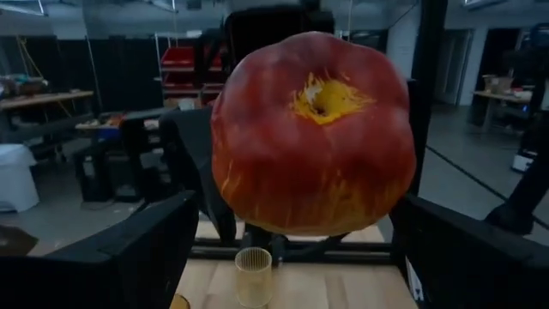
### How far would my fingertips travel in a straight line to get to the apple at (313, 136)? (in meters)
0.036 metres

